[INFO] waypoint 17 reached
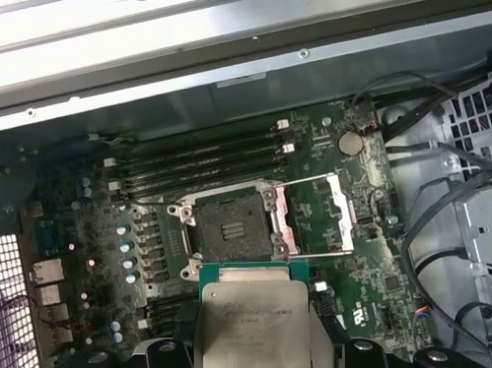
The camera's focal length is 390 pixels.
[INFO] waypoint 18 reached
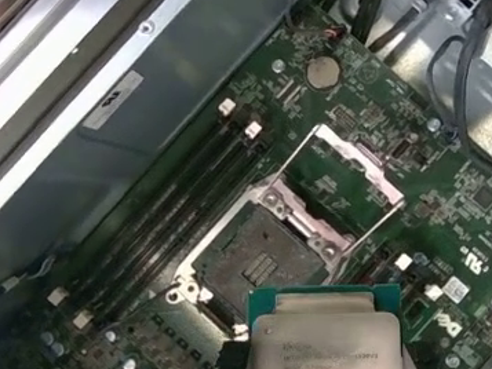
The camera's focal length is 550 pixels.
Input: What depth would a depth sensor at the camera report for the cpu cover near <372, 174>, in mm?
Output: About 323 mm.
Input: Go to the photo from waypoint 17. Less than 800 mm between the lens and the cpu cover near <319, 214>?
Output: yes
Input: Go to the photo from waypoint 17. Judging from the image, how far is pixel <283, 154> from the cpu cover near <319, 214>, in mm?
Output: Roughly 59 mm in a straight line.
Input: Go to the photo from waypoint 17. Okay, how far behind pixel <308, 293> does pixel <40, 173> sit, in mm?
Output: Approximately 174 mm.
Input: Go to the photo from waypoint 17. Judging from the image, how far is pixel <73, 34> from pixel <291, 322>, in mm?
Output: My estimate is 341 mm.
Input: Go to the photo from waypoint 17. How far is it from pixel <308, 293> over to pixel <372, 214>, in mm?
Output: Roughly 187 mm.
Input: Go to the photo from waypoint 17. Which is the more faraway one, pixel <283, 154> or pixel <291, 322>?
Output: Pixel <283, 154>, I'd say.
